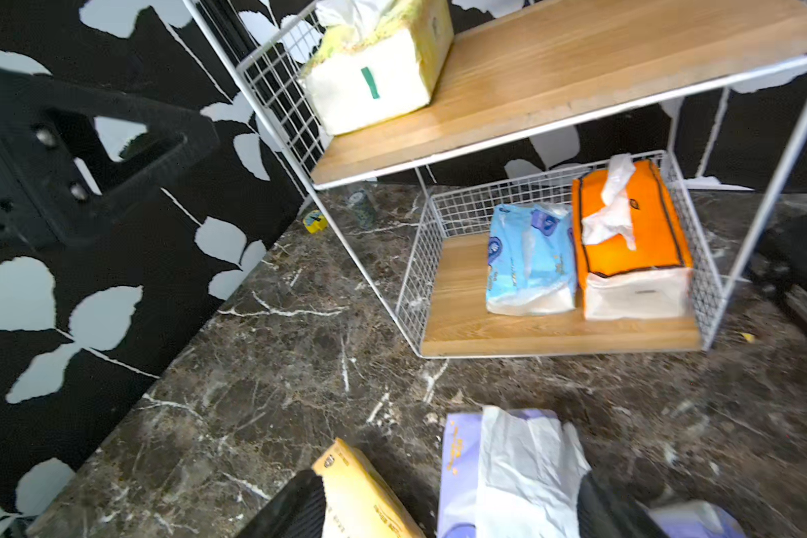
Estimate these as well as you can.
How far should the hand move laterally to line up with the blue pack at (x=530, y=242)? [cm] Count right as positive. 9.4
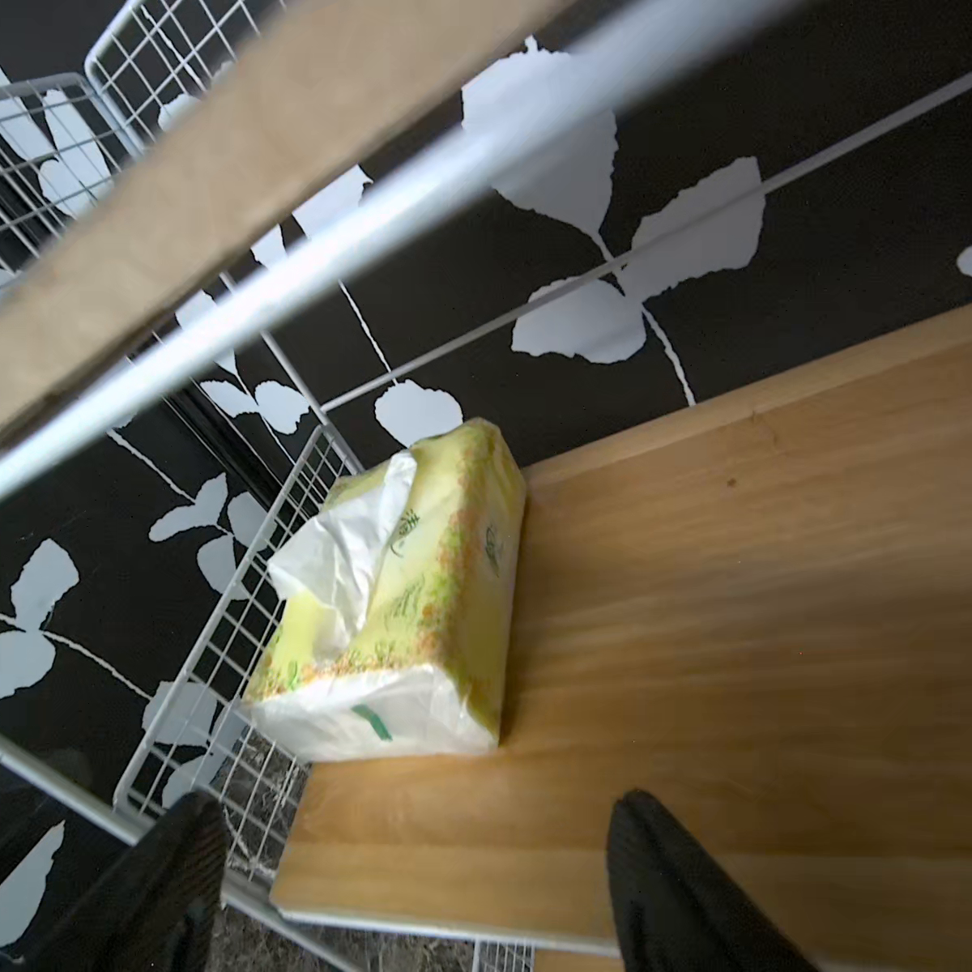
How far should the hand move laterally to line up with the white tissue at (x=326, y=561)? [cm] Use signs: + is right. -3.2
